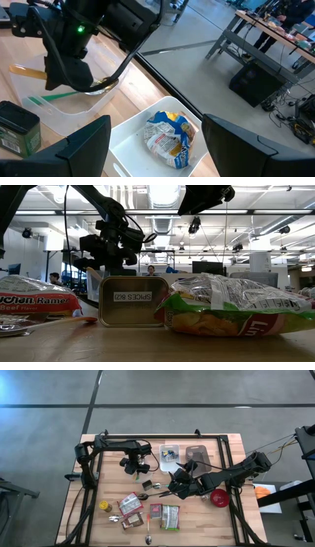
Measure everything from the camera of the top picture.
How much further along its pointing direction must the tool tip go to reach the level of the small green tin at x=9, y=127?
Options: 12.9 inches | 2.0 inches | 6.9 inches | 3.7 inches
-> 3.7 inches
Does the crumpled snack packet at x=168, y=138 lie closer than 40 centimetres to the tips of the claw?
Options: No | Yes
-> Yes
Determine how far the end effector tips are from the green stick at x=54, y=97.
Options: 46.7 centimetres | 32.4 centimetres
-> 32.4 centimetres
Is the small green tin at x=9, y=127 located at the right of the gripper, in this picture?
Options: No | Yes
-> No
